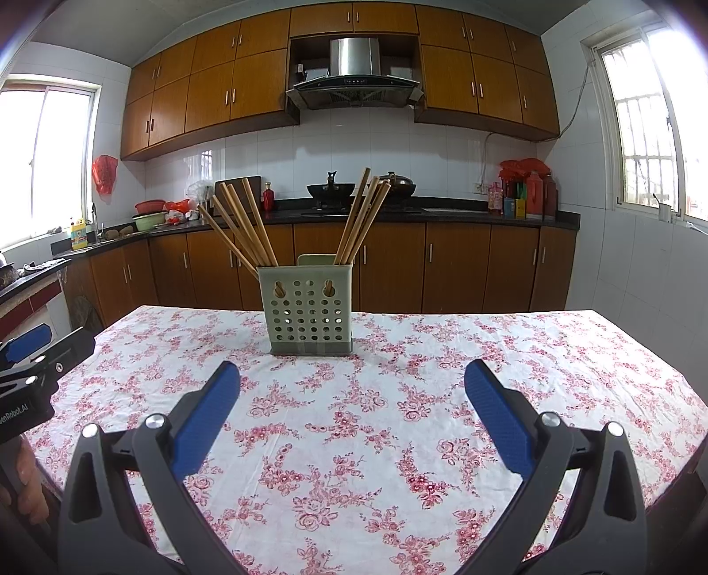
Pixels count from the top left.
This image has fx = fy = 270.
Measured from the camera, point <218, 320> is 1.7 feet away.
From the viewpoint of this photo, point <524, 334> is 1.5 feet away.
The distance between the camera and point <552, 112> comes out to 4.3 feet.
Relative to the camera, point <178, 132> sits at a depth of 4.9 feet.
Point <512, 159> lies at roughly 5.9 feet from the camera.
